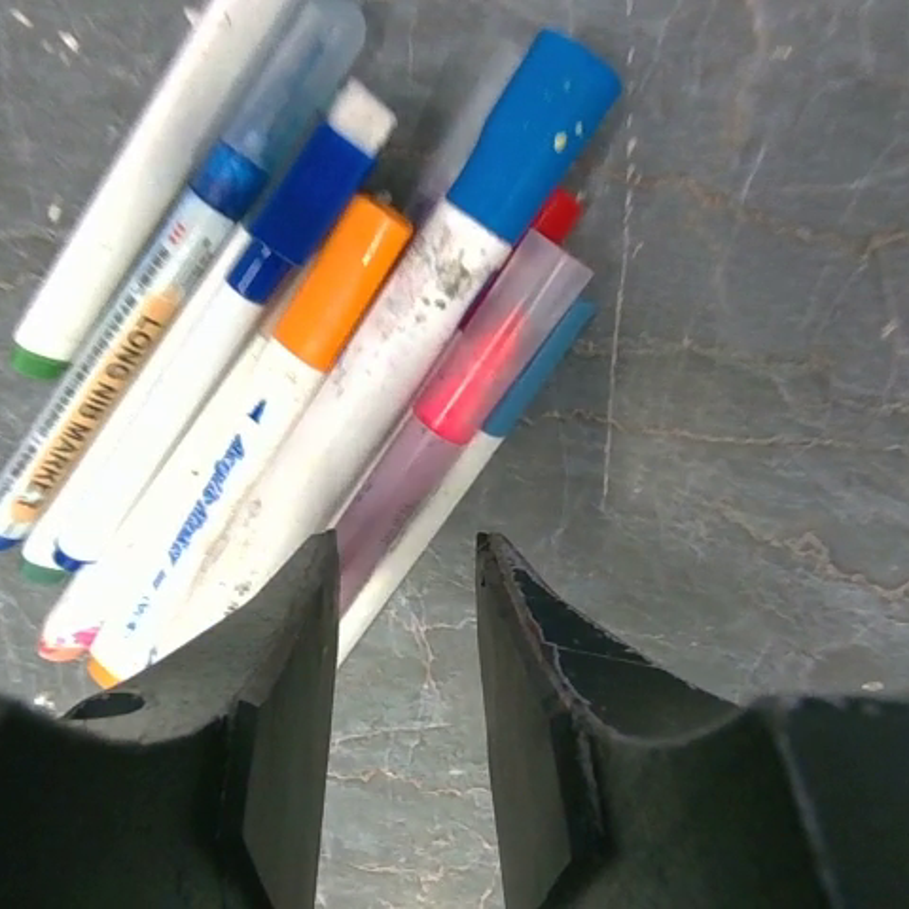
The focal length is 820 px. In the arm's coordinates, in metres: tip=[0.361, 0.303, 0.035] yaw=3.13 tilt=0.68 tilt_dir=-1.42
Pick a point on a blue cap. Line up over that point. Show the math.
Blue cap: pixel (563, 89)
Spot straight below the gripper: (412, 538)
Offset right in the image ≈ 0.025 m
Offset up in the image ≈ 0.077 m
Image right, in the arm's axes = (cos(yaw), sin(yaw)) = (cos(3.13), sin(3.13)) = (-1.000, 0.012)
Image up, in the arm's axes = (-sin(yaw), cos(yaw)) = (-0.012, -1.000)
Move = offset right × image right + offset up × image up = 0.025 × (-1.000, 0.012) + 0.077 × (-0.012, -1.000) = (-0.026, -0.077) m
Goal = tip + move = (0.361, 0.303) + (-0.026, -0.077) = (0.335, 0.226) m
Length of the move = √((-0.026)² + (-0.077)²) = 0.081 m
Lined up before the move (within 0.02 m)? 0.081 ≥ 0.02, so no
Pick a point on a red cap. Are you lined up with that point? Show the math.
Red cap: pixel (557, 218)
Spot straight below the gripper: (412, 538)
Offset right in the image ≈ 0.025 m
Offset up in the image ≈ 0.058 m
Image right, in the arm's axes = (cos(yaw), sin(yaw)) = (cos(3.13), sin(3.13)) = (-1.000, 0.012)
Image up, in the arm's axes = (-sin(yaw), cos(yaw)) = (-0.012, -1.000)
Move = offset right × image right + offset up × image up = 0.025 × (-1.000, 0.012) + 0.058 × (-0.012, -1.000) = (-0.026, -0.058) m
Goal = tip + move = (0.361, 0.303) + (-0.026, -0.058) = (0.335, 0.245) m
Length of the move = √((-0.026)² + (-0.058)²) = 0.064 m
Lined up (within 0.02 m)? 0.064 ≥ 0.02, so no
